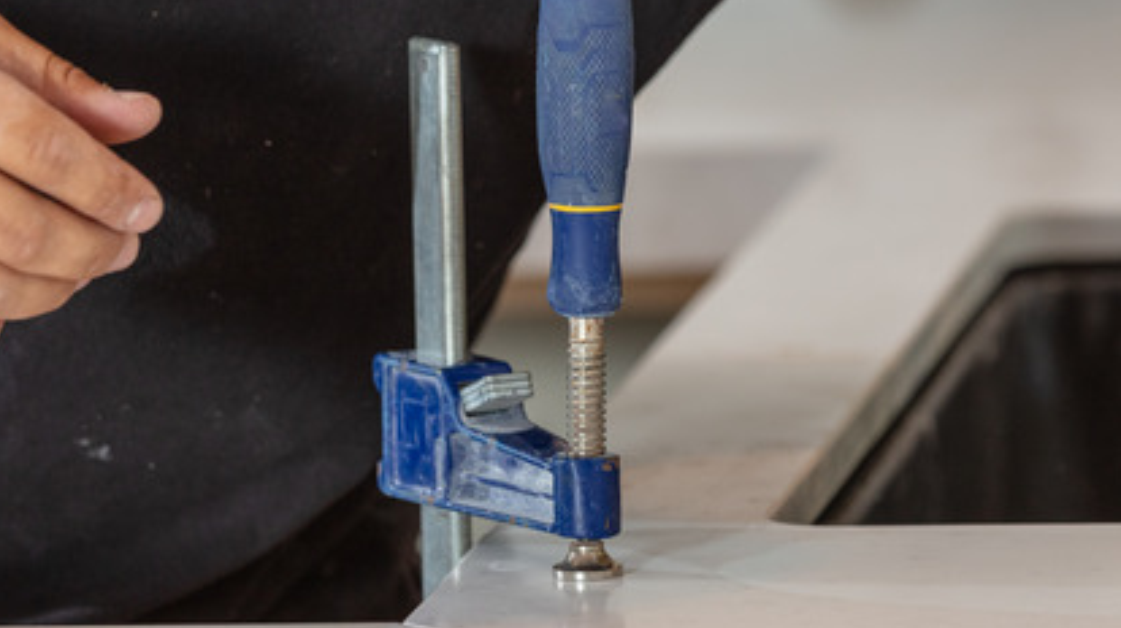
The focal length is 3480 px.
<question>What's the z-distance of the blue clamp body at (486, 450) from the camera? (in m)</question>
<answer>That's 1.072 m.</answer>
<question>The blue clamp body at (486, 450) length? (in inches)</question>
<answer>3.5 in end to end.</answer>
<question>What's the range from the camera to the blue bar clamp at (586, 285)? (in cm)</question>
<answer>Roughly 105.3 cm from the viewpoint.</answer>
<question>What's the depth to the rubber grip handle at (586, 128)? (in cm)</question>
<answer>Roughly 102.9 cm from the viewpoint.</answer>
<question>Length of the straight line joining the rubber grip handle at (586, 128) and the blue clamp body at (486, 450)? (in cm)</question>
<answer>About 11.0 cm apart.</answer>
